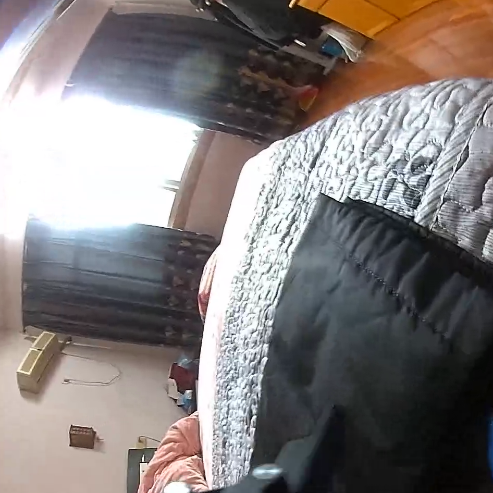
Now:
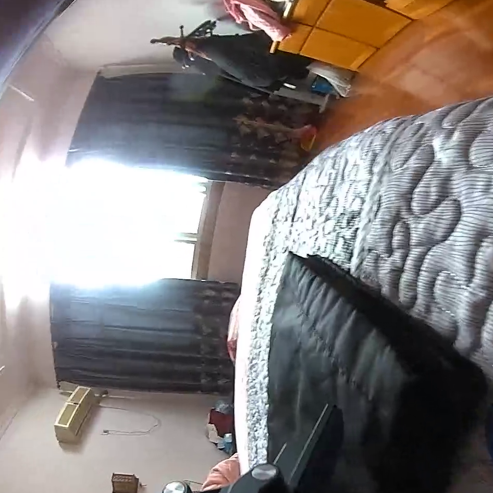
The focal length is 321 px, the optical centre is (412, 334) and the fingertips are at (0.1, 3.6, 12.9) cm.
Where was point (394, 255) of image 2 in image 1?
[482, 209]
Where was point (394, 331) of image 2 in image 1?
[482, 278]
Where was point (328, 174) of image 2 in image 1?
[377, 120]
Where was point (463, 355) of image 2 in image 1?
out of view
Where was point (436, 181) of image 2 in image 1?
out of view
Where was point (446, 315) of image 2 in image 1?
out of view
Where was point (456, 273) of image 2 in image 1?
out of view
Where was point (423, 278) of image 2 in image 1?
out of view
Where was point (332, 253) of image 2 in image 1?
[383, 199]
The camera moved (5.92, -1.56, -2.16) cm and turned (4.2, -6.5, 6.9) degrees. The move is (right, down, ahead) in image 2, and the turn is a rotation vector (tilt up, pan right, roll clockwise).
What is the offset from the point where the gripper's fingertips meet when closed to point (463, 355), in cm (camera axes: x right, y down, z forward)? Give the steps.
Same point in image 1: out of view, so can't triangulate
Estimated depth ≈ 14.0 cm
Right of the camera = (x - centre x) × depth / focal length = (463 - 412) × 14.0 / 321 = 2.2 cm
Down from the camera = (y - centre y) × depth / focal length = (355 - 334) × 14.0 / 321 = 0.9 cm
From the fingertips = (right, down, depth) - fingertips = (2.2, 0.9, 14.0) - (0.1, 3.6, 12.9) = (2.1, -2.7, 1.1) cm
Would closing now pinch that exact spot? no
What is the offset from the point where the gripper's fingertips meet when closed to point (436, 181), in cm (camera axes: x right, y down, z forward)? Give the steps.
Same point in image 1: out of view, so can't triangulate
Estimated depth ≈ 15.0 cm
Right of the camera ≈ 1.2 cm
Down from the camera ≈ -7.8 cm
From the fingertips = (right, down, depth) - fingertips = (1.2, -7.8, 15.0) - (0.1, 3.6, 12.9) = (1.1, -11.4, 2.1) cm
Would closing now pinch that exact spot? no
